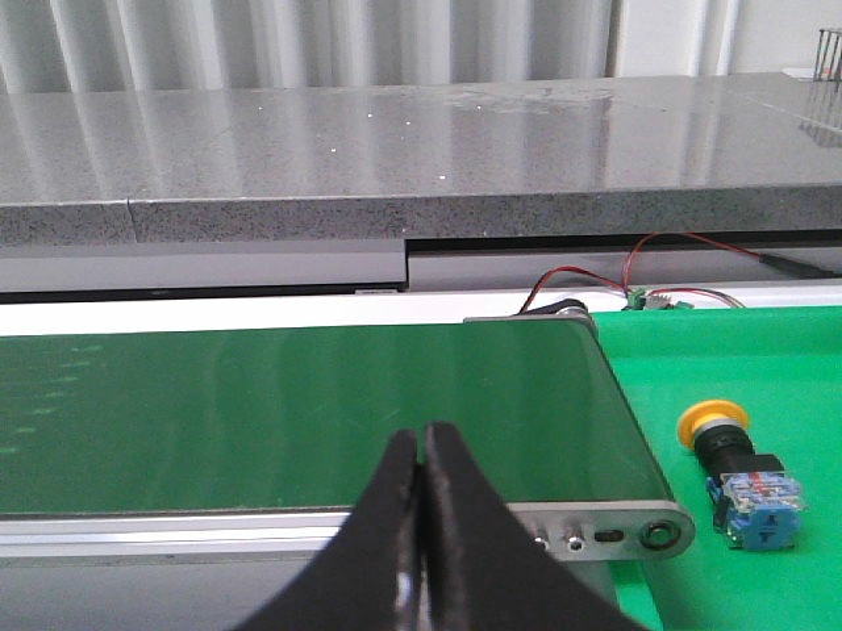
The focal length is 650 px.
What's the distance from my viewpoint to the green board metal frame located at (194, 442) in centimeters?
30.0 centimetres
